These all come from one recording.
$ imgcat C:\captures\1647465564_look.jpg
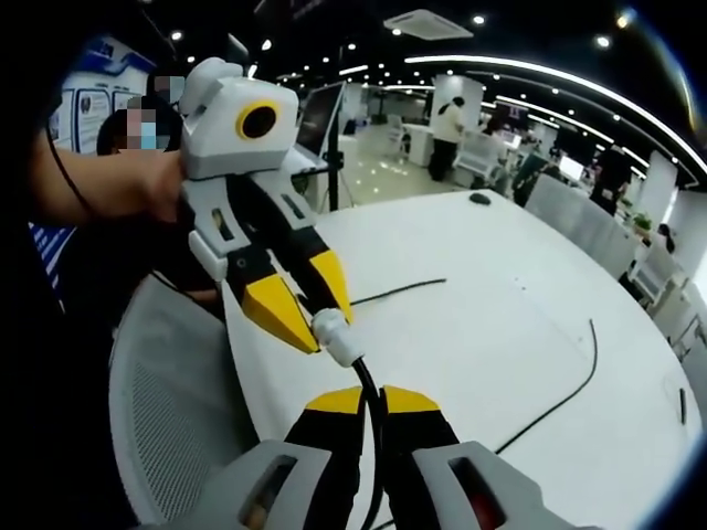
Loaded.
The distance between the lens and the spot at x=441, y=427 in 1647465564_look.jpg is 6.5cm.
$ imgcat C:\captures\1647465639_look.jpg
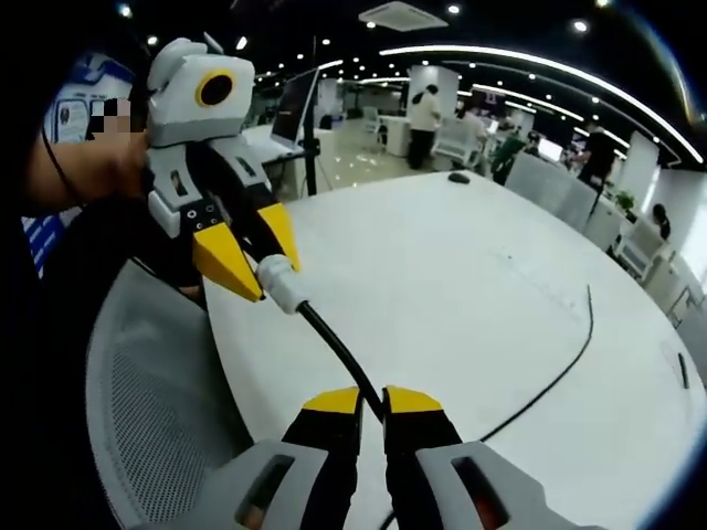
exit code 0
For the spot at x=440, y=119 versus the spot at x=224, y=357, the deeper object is the spot at x=440, y=119.
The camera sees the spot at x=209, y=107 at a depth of 10.1cm.
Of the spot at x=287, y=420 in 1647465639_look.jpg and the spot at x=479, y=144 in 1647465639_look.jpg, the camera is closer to the spot at x=287, y=420 in 1647465639_look.jpg.
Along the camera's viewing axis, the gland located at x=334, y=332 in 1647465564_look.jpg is 12.6cm out.
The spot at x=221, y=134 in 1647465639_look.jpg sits 12.7cm from the camera.
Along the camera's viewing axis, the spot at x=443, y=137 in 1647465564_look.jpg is 294.8cm out.
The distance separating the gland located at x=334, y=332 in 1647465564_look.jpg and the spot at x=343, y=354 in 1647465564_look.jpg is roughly 1.3cm.
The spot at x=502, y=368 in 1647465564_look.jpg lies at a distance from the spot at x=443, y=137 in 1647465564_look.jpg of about 357.8cm.
